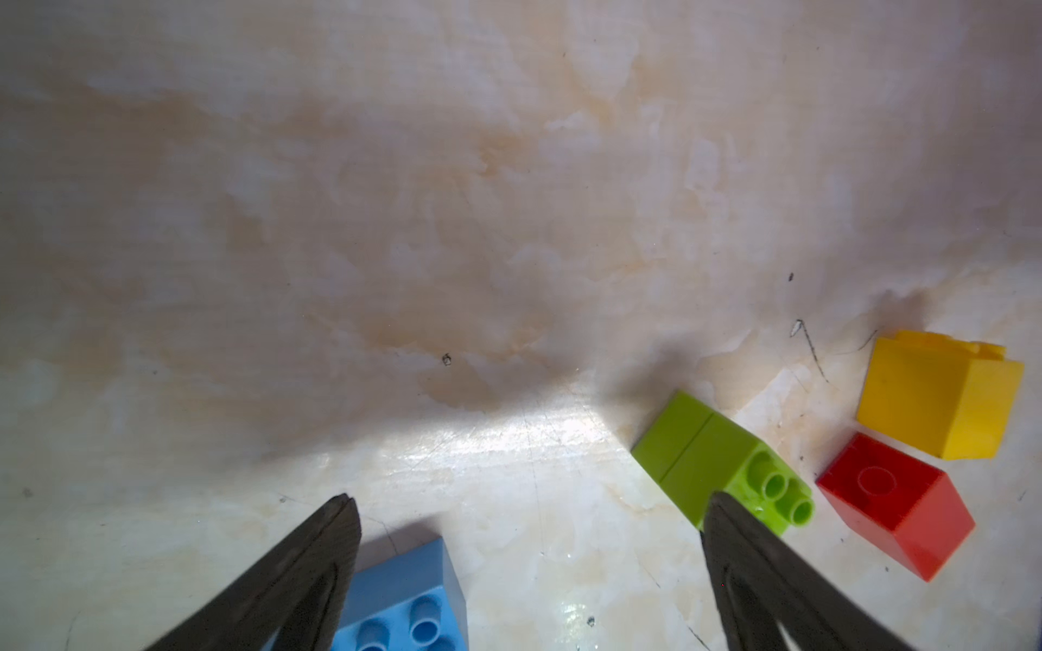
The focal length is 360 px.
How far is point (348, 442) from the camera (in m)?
0.117
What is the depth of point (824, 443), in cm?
17.0
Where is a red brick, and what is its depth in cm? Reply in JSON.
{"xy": [896, 507], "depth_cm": 14.9}
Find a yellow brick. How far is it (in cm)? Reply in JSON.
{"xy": [936, 395], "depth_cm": 14.5}
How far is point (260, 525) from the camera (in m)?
0.115
